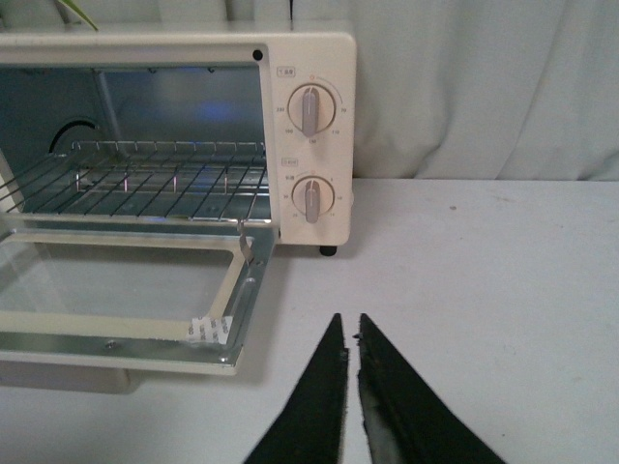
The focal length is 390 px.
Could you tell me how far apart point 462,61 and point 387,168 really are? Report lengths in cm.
16.3

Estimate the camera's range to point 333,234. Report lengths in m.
0.352

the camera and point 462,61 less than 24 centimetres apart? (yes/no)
no

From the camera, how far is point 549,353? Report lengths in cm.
28.7

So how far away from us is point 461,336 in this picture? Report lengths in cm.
30.1

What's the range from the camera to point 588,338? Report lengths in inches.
11.8

